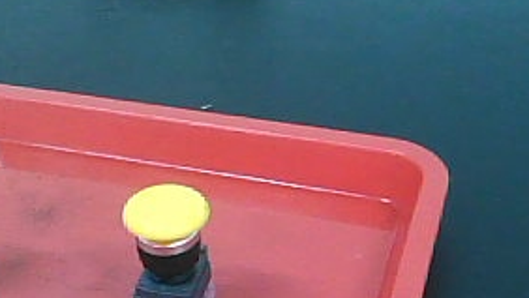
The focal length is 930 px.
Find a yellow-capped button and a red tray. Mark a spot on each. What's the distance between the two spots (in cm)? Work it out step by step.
Yellow-capped button: at (164, 214), depth ≈ 41.1 cm
Red tray: at (323, 229), depth ≈ 52.3 cm
Gap across the image ≈ 8.1 cm
Depth gap = 52.3 - 41.1 = 11.2 cm
Total distance = √(gap across the image² + depth gap²) = √(8.1² + 11.2²) = 13.8 cm
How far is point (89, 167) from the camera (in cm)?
57.9
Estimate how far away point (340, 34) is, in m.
0.72
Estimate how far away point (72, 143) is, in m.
0.59
